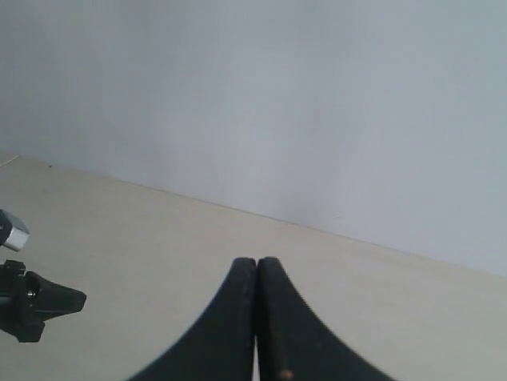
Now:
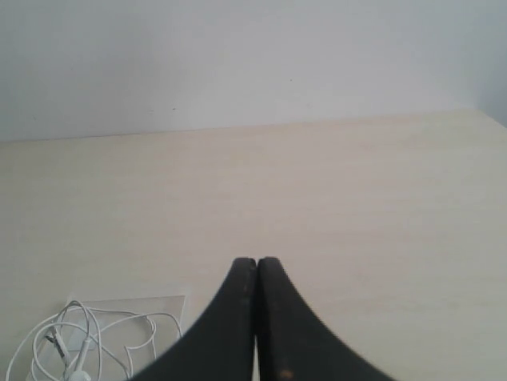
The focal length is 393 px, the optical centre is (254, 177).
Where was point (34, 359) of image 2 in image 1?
out of view
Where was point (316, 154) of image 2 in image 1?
[470, 326]
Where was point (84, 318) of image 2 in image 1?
out of view
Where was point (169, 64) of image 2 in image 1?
[350, 187]
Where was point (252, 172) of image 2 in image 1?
[400, 326]
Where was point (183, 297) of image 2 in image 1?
out of view
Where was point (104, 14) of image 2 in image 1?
[307, 140]
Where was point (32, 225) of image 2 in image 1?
hidden
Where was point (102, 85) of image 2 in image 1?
[287, 185]
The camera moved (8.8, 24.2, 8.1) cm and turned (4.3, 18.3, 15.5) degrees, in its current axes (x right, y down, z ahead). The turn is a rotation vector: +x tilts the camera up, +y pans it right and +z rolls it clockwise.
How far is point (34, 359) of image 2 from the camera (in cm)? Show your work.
In image 1: out of view, so can't triangulate
Estimated depth ~ 30.6 cm
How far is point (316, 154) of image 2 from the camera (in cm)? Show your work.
In image 1: (470, 326)
Lens distortion: small
Without the rotation = (470, 326) rotated by (-4.3, -18.3, -15.5) degrees = (362, 298)
Shift in y = 298 - 154 = 144 px
Pixels from centre = 298 - 177 = 121 px
Depth = (focal length * move down - pixels from centre * move ahead) / shift = (393 * 24.2 - 121 * 8.1) / 144 = (9510.6 - 980.1) / 144 = 8530.5 / 144 = 59.2 cm
